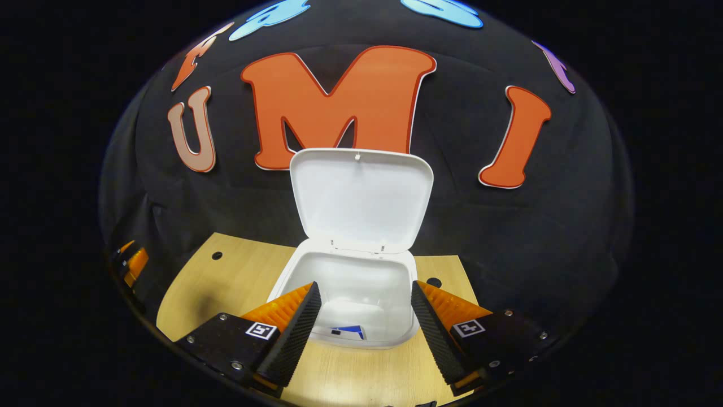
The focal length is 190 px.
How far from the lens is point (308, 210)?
29.6 cm

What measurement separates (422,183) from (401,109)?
0.149 metres

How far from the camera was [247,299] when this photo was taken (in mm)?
401

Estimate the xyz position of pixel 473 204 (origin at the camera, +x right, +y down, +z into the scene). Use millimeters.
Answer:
(288, -9, 407)

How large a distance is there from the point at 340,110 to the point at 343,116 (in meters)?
0.012

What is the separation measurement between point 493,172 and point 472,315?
0.381 meters

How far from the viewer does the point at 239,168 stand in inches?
14.30

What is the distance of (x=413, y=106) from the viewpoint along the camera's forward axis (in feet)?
0.803

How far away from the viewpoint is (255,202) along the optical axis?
1.476ft

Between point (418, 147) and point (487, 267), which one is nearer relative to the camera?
point (418, 147)

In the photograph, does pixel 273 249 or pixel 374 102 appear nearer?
pixel 374 102

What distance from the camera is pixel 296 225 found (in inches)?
20.24

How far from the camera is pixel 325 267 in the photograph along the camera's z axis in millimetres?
358

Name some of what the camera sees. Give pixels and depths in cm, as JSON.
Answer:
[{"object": "white desktop bin", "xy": [294, 269], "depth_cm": 28.0}, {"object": "wooden table", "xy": [226, 277], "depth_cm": 45.6}]

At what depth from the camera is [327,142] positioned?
12.02 inches

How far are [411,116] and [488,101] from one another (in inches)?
6.66

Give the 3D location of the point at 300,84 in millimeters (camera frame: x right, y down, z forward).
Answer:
(-105, -236, 222)

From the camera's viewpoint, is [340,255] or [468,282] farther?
[468,282]
